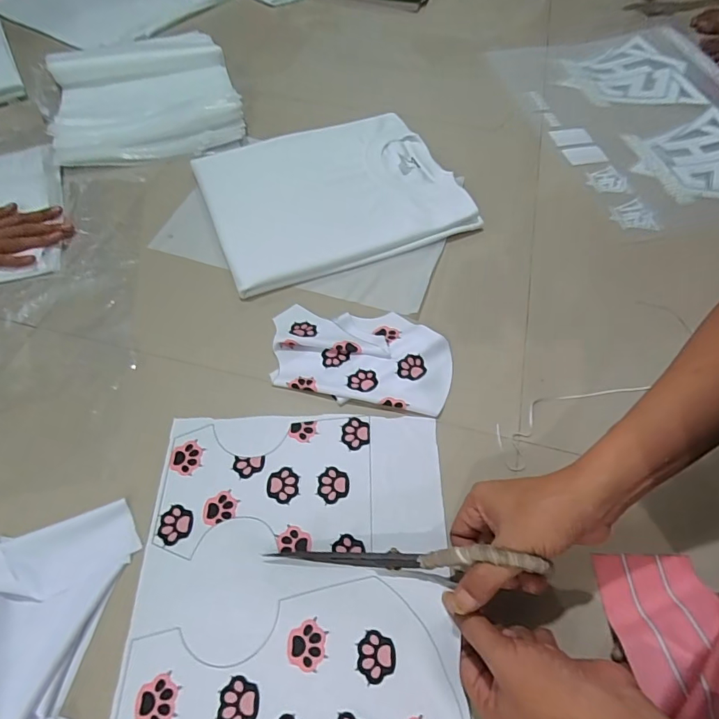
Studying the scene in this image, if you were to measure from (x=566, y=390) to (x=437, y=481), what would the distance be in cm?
19.9

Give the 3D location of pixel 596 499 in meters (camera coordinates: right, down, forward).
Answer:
(0.179, 0.105, 0.350)

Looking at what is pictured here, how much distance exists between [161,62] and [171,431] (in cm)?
76.9

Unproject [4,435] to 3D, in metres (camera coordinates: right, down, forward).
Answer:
(-0.374, 0.080, 0.488)

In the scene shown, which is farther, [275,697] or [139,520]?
[139,520]

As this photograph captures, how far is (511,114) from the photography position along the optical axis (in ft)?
2.868

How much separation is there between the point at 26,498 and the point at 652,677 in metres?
0.587

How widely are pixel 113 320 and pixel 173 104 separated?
0.453 m

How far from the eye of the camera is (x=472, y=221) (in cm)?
68.7

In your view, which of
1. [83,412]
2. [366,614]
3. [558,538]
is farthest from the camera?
[83,412]

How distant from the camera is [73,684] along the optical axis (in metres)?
0.379

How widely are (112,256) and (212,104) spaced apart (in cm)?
34.0

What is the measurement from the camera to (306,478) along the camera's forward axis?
485 millimetres

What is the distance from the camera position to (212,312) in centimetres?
59.8

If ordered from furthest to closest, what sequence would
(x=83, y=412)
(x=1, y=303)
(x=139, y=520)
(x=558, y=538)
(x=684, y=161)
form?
(x=684, y=161) → (x=1, y=303) → (x=83, y=412) → (x=139, y=520) → (x=558, y=538)

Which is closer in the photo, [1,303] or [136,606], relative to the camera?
[136,606]

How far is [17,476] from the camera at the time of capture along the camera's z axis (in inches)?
18.49

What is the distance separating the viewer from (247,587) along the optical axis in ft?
1.387

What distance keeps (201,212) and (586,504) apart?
0.633 metres

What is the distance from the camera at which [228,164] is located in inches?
29.08

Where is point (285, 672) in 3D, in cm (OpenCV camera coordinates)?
(-6.3, 26.4, 39.1)

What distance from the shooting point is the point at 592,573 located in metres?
0.435

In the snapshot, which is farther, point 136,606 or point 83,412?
point 83,412
